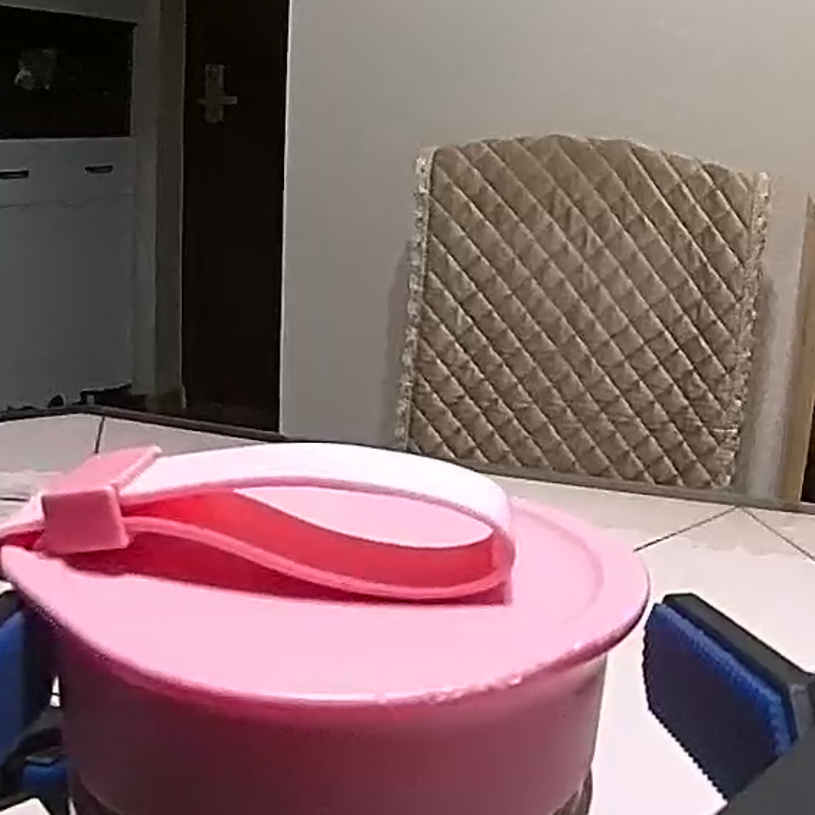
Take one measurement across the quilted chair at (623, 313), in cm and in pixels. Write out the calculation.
Real size ≈ 41.2 cm
Edge pixels: (410, 295), (758, 325)
Apparent size = sqrt((758 - 410)^2 + (325 - 295)^2) = 349 px
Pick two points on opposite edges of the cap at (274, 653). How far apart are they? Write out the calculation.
Real size ≈ 7.2 cm
Edge pixels: (16, 597), (597, 724)
Apparent size = sqrt((597 - 16)^2 + (724 - 597)^2) = 595 px
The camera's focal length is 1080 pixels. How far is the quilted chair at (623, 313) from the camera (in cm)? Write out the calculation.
Distance from the camera = focal length * real size / apparent size = 1080 * 41.2 / 349 = 127.5 cm
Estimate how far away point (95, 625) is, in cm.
11.9
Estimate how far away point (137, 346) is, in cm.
323.5
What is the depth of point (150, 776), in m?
0.12
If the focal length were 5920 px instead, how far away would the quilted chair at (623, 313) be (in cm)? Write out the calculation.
Distance from the camera = focal length * real size / apparent size = 5920 * 41.2 / 349 = 698.9 cm
